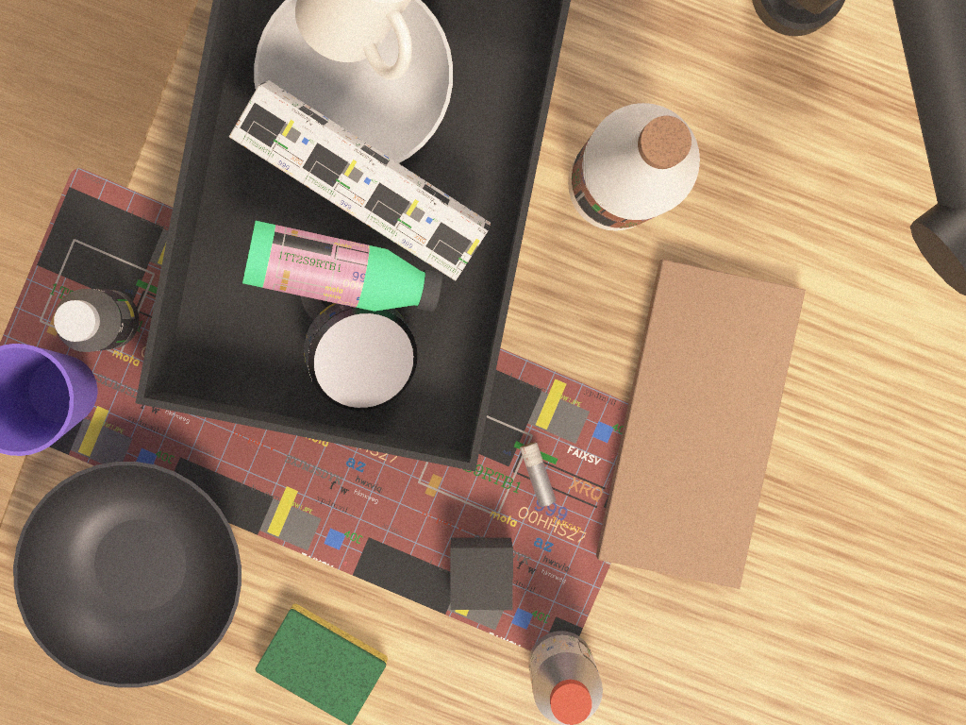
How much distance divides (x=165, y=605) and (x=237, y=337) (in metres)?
0.223

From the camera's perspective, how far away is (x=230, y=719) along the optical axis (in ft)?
6.680

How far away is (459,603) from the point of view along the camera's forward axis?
112.4 cm

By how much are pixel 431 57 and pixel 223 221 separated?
0.210 meters

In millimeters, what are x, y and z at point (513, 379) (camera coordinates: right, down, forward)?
(25, 13, 1166)

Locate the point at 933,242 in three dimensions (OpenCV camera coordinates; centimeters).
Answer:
(25.3, -6.8, 81.8)

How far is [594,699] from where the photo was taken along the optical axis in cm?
107.9

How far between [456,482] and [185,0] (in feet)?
3.567

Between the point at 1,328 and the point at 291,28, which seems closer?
the point at 291,28

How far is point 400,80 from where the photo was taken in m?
1.149

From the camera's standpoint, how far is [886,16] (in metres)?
1.157

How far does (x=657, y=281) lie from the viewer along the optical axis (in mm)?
1149

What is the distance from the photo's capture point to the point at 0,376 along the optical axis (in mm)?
1099

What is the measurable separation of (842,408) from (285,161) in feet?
1.583

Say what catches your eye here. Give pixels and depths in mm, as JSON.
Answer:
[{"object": "battery", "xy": [538, 474], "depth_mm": 1155}, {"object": "mug", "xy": [356, 31], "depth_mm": 1048}]

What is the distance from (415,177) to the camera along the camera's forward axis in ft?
3.615

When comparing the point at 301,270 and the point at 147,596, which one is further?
the point at 147,596

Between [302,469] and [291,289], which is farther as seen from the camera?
[302,469]
